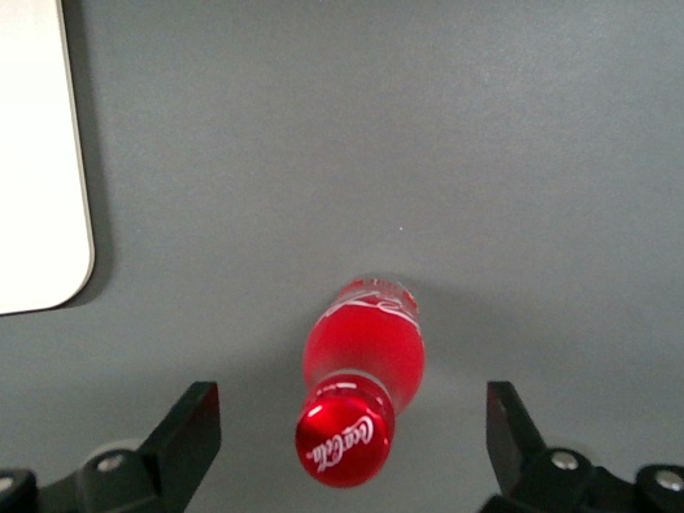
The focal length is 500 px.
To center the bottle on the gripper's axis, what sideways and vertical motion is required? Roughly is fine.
right: 0.01 metres, then up: 0.01 metres
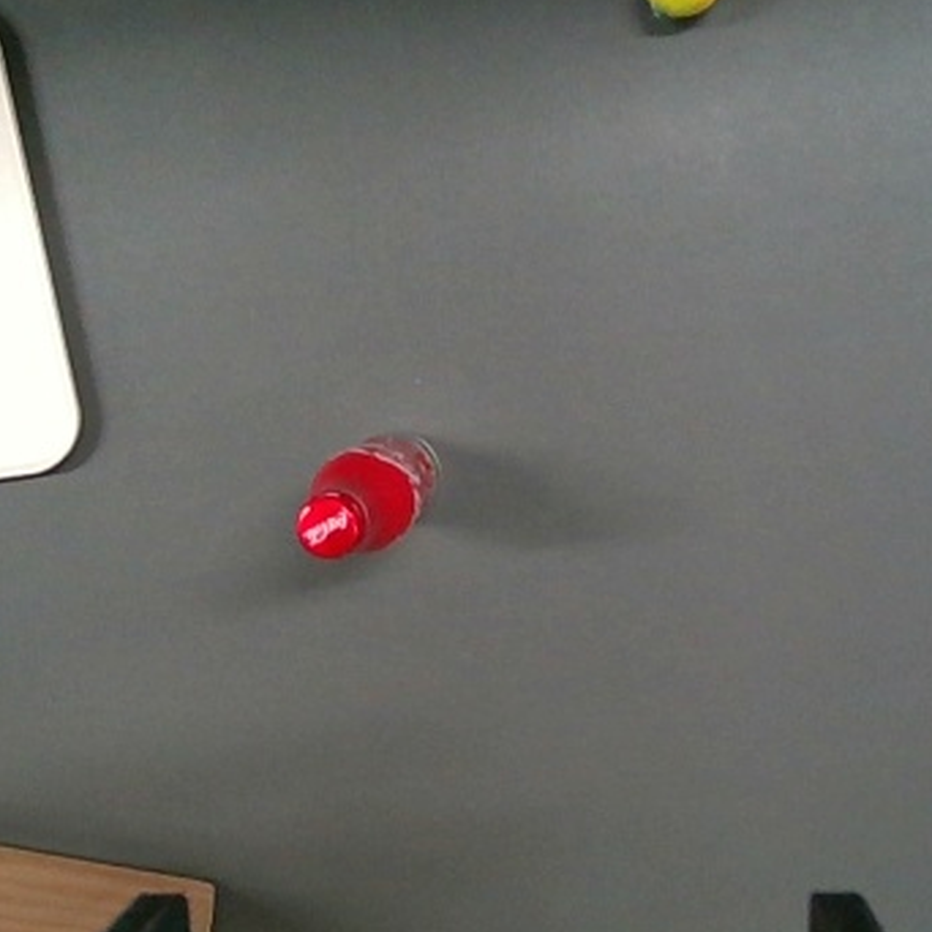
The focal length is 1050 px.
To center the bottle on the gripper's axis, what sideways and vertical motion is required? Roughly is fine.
left: 0.07 metres, then up: 0.04 metres
